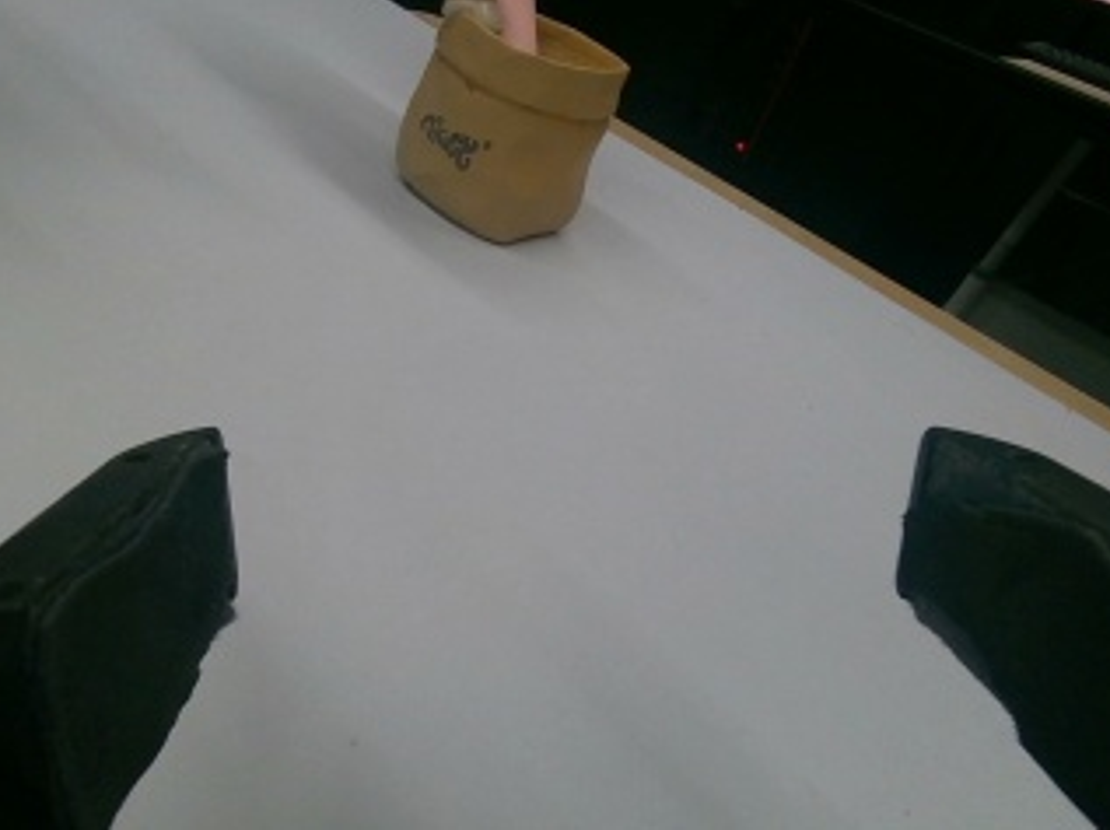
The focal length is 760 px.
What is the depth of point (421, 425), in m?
0.220
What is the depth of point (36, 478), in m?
0.169
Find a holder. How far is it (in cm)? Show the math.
Location: (505, 124)
Edge pixels: (420, 85), (596, 144)
Span in the image = sqrt((596 - 420)**2 + (144 - 85)**2) = 186 px
True span ~ 7.6 cm
Depth = focal length * true span / span in the image = 760 * 7.6 / 186 = 31.1 cm
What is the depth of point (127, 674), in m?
0.068
